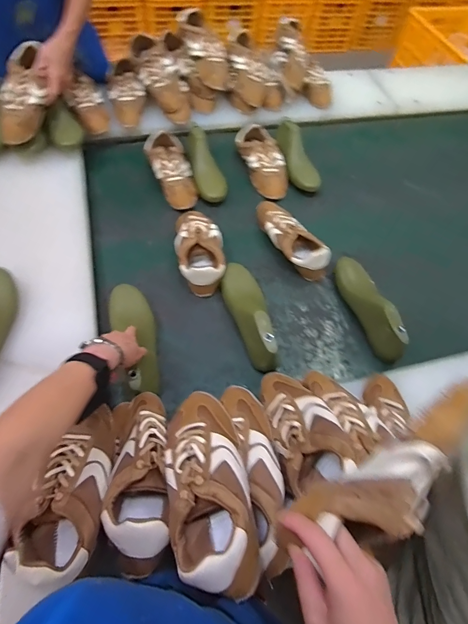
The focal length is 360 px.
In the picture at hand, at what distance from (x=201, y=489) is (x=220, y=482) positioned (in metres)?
0.022

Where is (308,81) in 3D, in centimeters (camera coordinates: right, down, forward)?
(23.9, -73.8, 114.5)

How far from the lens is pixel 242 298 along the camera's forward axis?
0.782 m

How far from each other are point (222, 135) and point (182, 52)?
0.278 metres

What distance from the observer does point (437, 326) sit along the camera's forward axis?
31.77 inches

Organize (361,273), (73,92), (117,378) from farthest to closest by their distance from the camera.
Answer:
(73,92) > (361,273) > (117,378)

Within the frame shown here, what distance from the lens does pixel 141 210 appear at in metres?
0.901

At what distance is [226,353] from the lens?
0.733 m

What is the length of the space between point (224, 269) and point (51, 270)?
1.176 feet

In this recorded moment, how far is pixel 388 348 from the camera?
0.713 meters

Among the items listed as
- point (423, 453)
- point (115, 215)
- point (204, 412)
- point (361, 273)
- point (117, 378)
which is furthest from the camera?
point (115, 215)

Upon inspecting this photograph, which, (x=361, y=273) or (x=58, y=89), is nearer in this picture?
(x=361, y=273)

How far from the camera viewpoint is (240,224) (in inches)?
36.50

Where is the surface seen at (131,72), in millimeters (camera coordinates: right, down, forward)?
(-298, -696, 1043)

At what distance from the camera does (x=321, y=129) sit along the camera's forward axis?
1.143 meters

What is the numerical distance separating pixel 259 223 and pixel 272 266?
12.0 cm

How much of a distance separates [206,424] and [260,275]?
0.441 m

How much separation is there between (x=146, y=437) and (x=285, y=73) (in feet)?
3.695

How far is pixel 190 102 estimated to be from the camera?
42.66 inches

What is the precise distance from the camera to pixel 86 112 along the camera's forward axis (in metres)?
0.994

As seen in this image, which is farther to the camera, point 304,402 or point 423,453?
point 304,402

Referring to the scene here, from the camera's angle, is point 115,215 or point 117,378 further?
point 115,215

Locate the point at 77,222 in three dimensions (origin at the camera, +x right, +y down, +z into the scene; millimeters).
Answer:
(-366, -208, 838)
